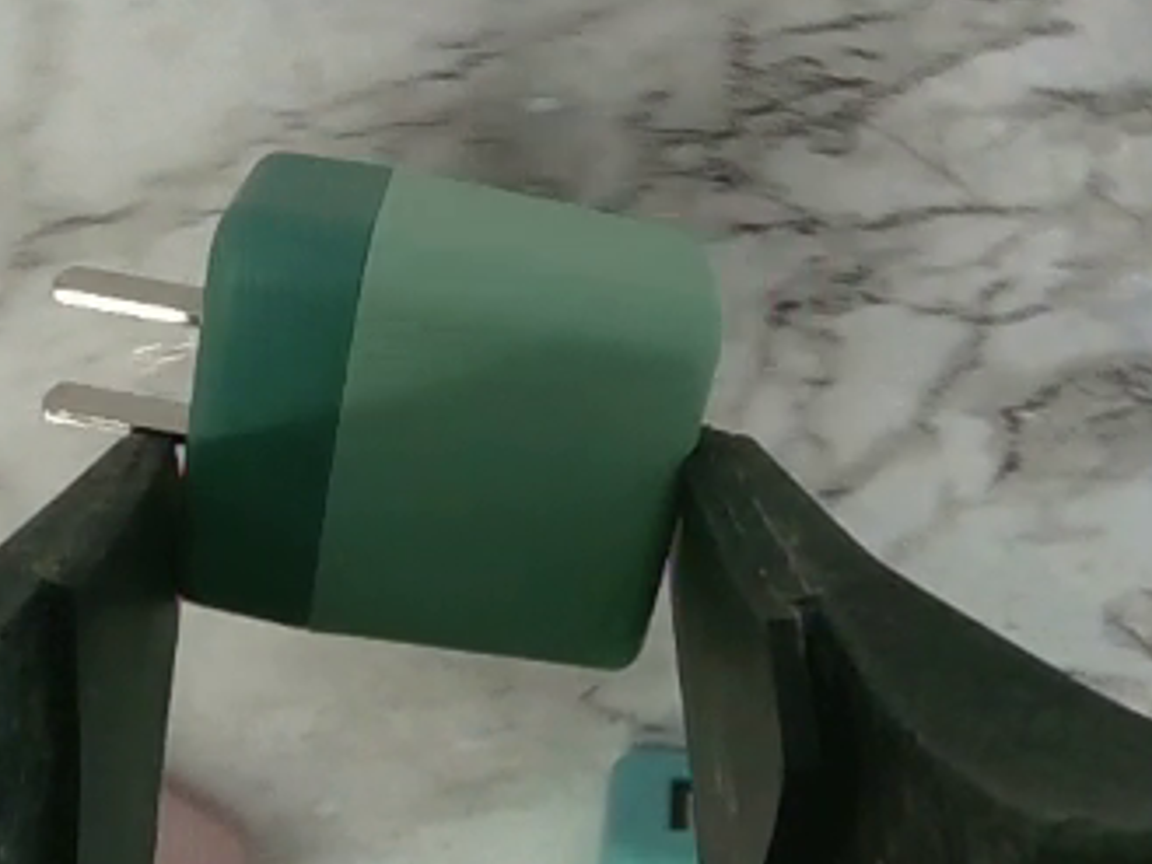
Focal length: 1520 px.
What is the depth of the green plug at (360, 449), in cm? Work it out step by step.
Physical size ≈ 4.2 cm
Edge pixels: (322, 631), (418, 176)
Apparent size = sqrt((418 - 322)^2 + (631 - 176)^2) = 465 px
Distance from the camera = focal length * physical size / apparent size = 1520 * 4.2 / 465 = 13.7 cm
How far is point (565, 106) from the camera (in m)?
0.187
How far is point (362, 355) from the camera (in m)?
0.131
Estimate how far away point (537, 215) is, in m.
0.139
